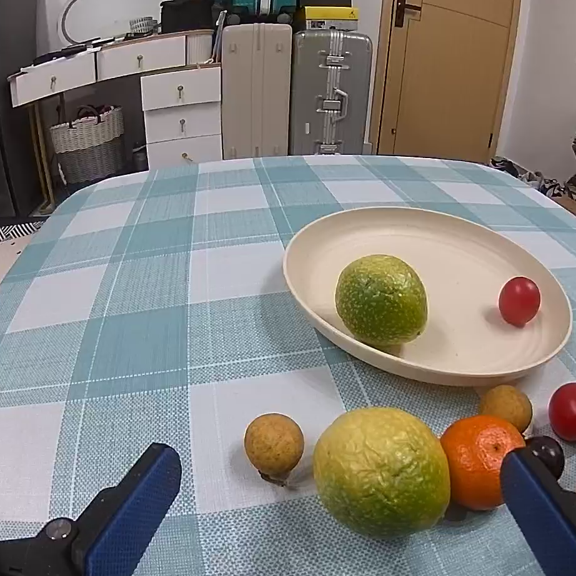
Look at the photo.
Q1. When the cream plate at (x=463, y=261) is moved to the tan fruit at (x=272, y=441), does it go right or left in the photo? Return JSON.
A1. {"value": "left"}

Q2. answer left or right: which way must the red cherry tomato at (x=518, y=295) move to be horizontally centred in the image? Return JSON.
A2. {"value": "left"}

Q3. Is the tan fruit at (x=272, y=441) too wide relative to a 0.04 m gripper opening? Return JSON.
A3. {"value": false}

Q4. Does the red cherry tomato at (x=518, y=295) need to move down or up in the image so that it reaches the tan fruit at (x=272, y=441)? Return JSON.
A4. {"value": "down"}

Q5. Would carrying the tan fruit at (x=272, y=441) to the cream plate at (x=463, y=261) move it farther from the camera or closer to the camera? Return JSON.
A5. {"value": "farther"}

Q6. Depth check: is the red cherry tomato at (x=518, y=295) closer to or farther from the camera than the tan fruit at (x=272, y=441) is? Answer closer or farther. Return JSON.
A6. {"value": "farther"}

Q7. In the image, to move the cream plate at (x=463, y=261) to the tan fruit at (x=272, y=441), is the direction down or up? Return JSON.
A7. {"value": "down"}

